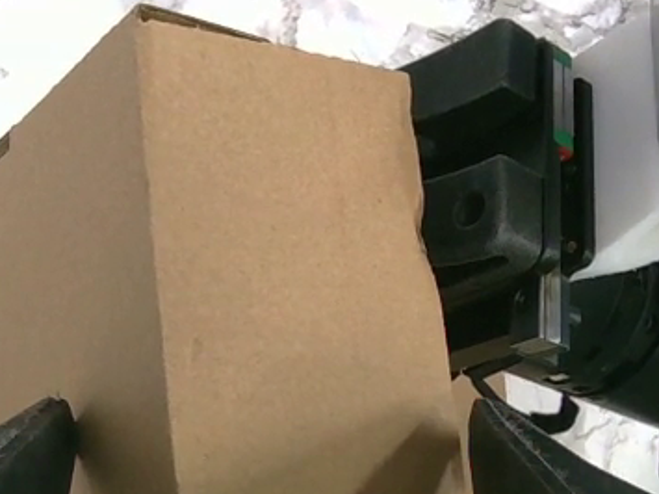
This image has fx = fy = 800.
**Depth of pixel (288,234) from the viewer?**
Approx. 144 mm

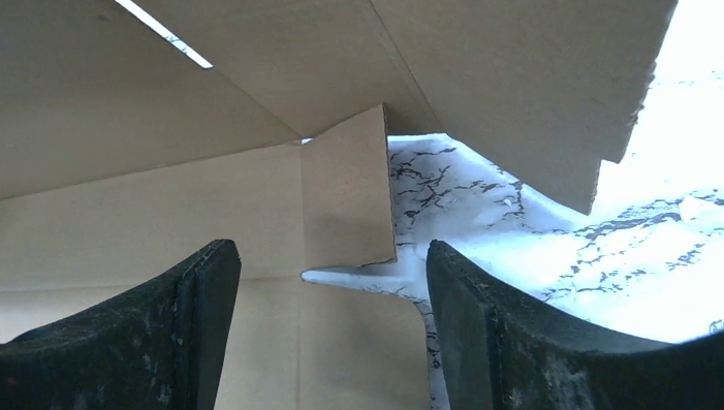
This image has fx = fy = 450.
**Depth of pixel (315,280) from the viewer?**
Approx. 190 mm

